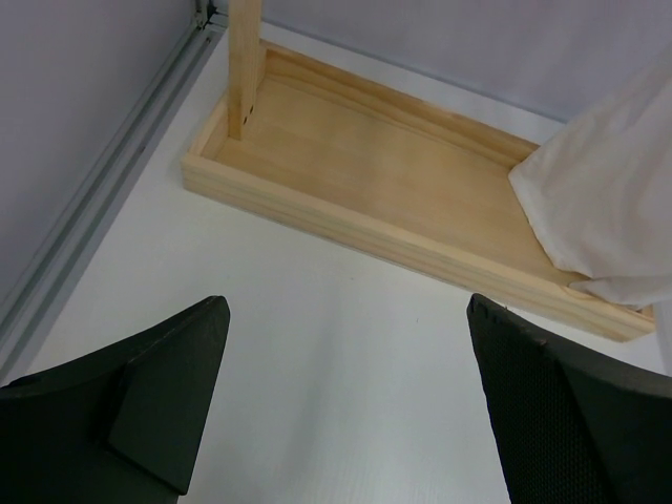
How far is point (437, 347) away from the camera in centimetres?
45.3

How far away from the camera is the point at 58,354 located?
1.206ft

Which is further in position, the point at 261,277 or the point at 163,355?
the point at 261,277

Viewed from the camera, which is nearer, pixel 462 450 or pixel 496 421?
pixel 496 421

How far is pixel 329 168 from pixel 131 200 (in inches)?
9.33

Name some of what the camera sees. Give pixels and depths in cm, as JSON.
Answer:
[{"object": "white sleeveless garment", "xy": [614, 205], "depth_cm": 47.9}]

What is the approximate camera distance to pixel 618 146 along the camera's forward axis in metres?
0.465

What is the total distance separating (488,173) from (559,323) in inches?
8.98

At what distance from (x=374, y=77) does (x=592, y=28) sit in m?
0.323

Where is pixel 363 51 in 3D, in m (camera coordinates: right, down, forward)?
(0.038, -0.338, 0.687)

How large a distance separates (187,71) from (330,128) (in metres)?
0.228

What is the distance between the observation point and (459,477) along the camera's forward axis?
39.4 cm

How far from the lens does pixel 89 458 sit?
7.2 centimetres

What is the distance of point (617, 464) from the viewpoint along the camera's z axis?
2.60 inches

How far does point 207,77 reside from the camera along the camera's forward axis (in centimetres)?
57.0

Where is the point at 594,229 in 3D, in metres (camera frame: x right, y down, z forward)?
(0.314, -0.029, 0.503)

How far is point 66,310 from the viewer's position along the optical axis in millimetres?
387

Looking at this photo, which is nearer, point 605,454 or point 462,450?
point 605,454
